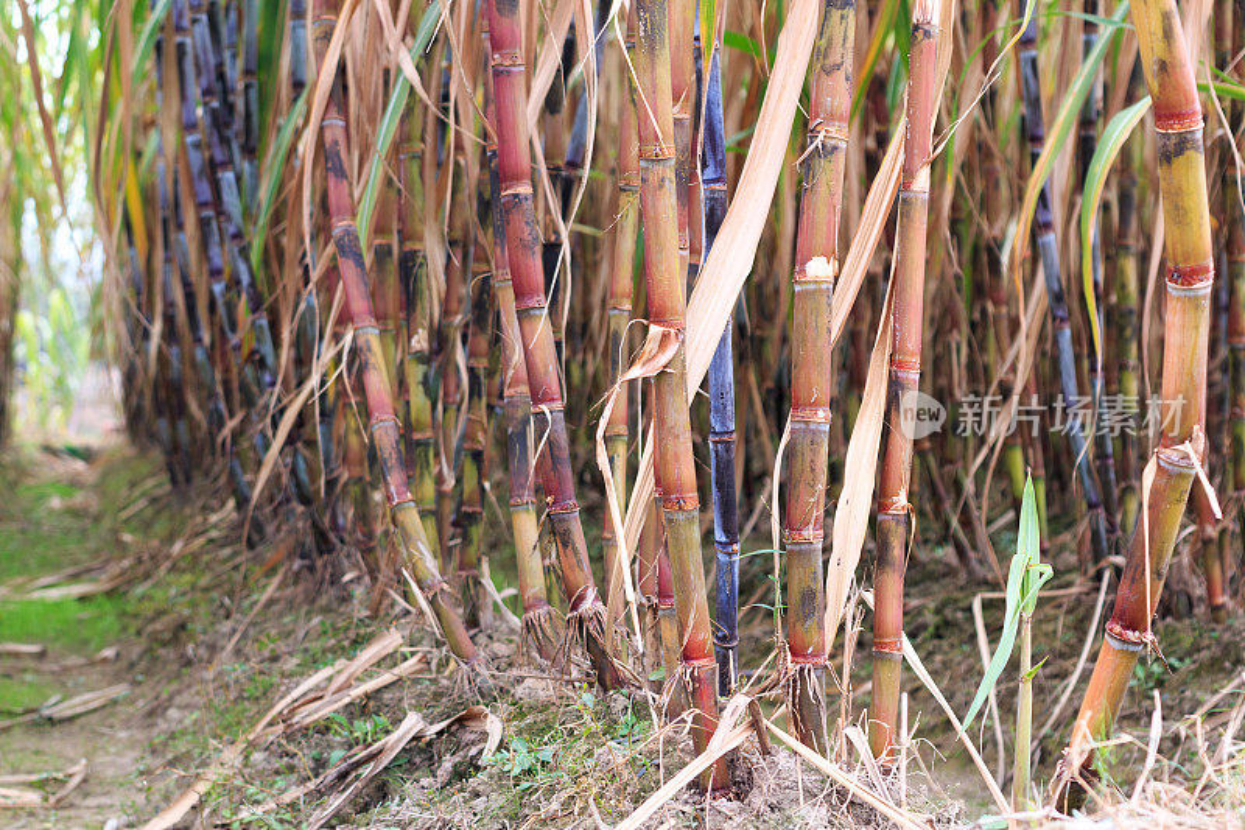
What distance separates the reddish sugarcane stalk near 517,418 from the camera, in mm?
It's roughly 1966 mm from the lens.

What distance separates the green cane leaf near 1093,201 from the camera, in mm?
It's roughly 1750 mm from the lens.

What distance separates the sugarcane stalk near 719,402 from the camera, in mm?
It's roughly 1638 mm from the lens.

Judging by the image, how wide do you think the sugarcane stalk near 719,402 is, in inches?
Roughly 1 in.

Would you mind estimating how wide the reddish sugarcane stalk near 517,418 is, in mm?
I'd say 33 mm.

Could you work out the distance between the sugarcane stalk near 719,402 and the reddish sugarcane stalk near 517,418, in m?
Around 0.42 m, point to point.

